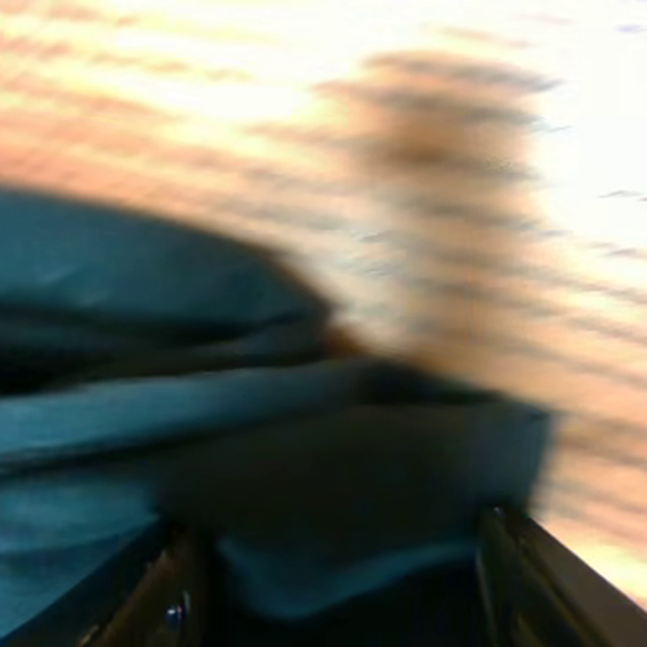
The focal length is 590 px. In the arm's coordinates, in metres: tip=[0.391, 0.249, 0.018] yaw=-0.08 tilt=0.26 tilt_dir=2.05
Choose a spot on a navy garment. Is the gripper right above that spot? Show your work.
Navy garment: at (63, 378)
Going straight down, the gripper lands at: (352, 494)
Error right in the picture ≈ -0.061 m
Error up in the picture ≈ 0.017 m
Picture right, in the arm's axes = (cos(yaw), sin(yaw)) = (cos(-0.08), sin(-0.08)) = (0.997, -0.080)
Picture up, in the arm's axes = (-sin(yaw), cos(yaw)) = (0.080, 0.997)
Move = error right · picture right + error up · picture up = -0.061 · (0.997, -0.080) + 0.017 · (0.080, 0.997) = (-0.059, 0.022) m
Target = tip + move = (0.391, 0.249) + (-0.059, 0.022) = (0.332, 0.271) m
Distance to move = √((-0.059)² + 0.022²) = 0.063 m
Lined up (within 0.02 m)? 0.063 ≥ 0.02, so no
